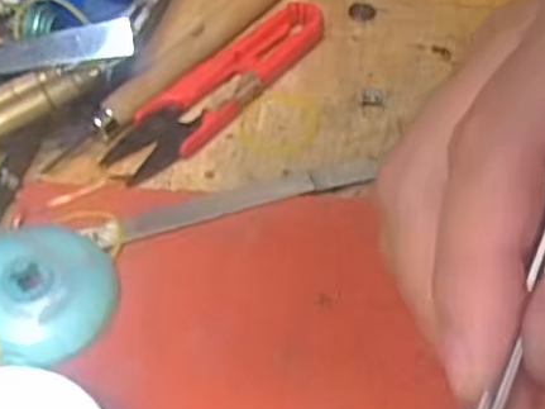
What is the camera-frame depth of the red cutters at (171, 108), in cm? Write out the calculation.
Opposite edges: (126, 180), (323, 13)
Real size across the line of sight ≈ 9.1 cm
Size in the image = √((323 - 126)² + (180 - 13)²) = 258 px
Focal length ≈ 810 px
Depth = focal length · real size / size in the image = 810 · 9.1 / 258 = 28.6 cm
